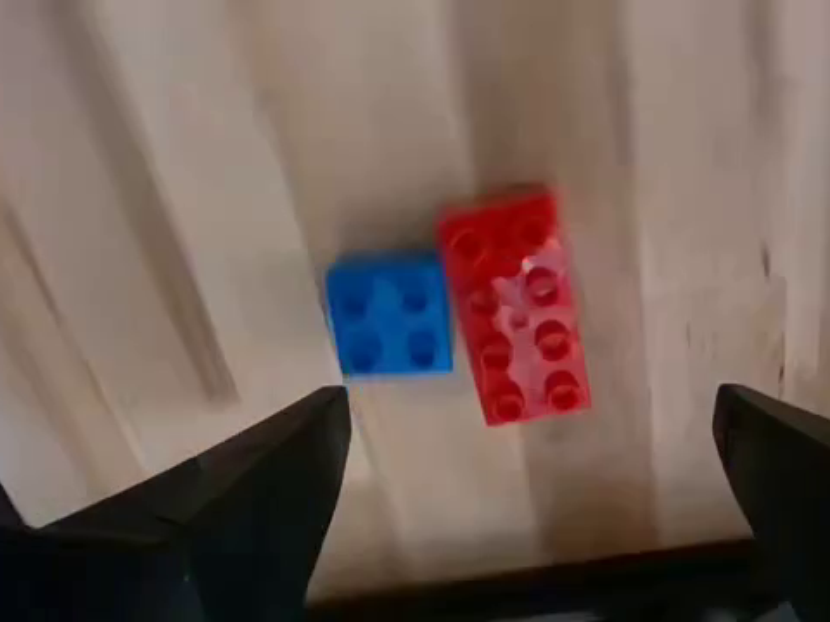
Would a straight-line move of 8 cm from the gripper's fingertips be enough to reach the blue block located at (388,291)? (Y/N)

Y

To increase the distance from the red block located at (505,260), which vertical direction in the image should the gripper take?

down

